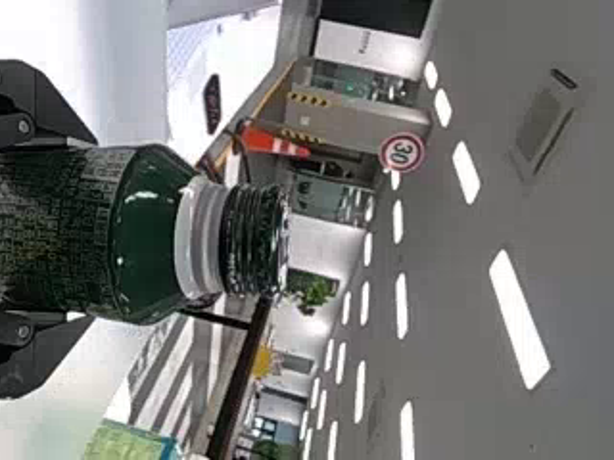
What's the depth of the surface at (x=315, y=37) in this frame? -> 32.8 feet.
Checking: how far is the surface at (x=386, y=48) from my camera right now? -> 32.8 feet.
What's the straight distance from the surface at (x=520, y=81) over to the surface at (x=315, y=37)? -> 21.9 feet.
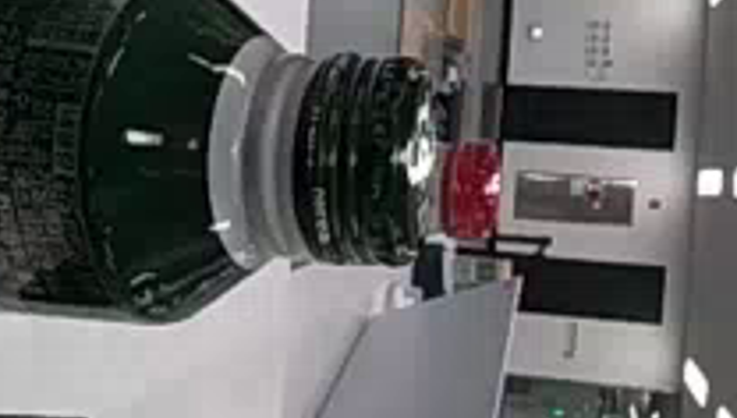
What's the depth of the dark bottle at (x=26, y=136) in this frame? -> 0.4 feet.
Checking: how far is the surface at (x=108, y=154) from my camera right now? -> 0.4 feet.
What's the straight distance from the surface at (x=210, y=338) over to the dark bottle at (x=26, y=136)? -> 0.9 feet.
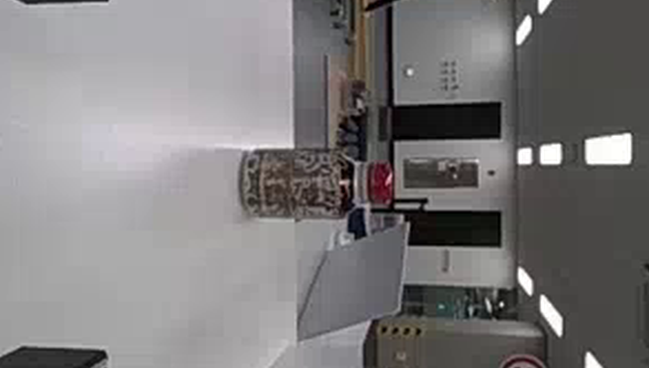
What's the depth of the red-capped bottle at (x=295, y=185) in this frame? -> 1.5 feet.
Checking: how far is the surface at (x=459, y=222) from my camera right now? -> 34.9 feet.
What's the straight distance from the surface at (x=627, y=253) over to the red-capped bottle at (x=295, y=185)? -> 16.0 feet.
